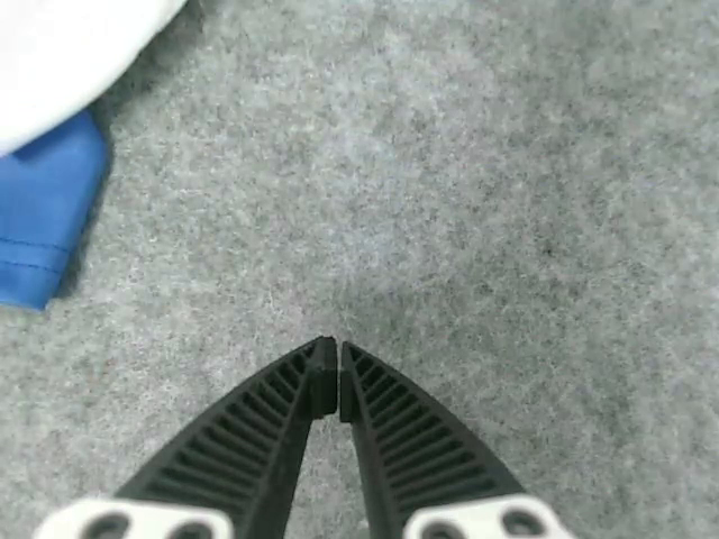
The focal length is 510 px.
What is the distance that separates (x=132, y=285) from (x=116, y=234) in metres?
0.019

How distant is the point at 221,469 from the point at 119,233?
124 mm

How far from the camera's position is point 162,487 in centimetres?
7.9

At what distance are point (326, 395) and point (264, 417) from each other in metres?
0.027

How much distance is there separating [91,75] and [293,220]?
0.252 feet

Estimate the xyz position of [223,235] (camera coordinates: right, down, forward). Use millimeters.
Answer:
(-52, -12, 180)

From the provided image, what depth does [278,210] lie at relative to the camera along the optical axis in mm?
181

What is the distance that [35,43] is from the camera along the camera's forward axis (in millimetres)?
159

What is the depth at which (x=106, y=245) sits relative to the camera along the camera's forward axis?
179mm

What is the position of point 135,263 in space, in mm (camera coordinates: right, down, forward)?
(-83, -2, 179)

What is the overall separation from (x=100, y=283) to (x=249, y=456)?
119 millimetres

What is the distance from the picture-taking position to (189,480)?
0.082 metres

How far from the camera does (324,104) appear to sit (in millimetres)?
183

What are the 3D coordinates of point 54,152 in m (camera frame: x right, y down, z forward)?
(-0.102, -0.038, 0.164)

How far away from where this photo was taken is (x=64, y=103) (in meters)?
0.157

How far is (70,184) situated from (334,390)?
0.368 ft

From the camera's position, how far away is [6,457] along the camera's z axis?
0.567 feet

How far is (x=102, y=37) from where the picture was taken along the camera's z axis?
0.521ft
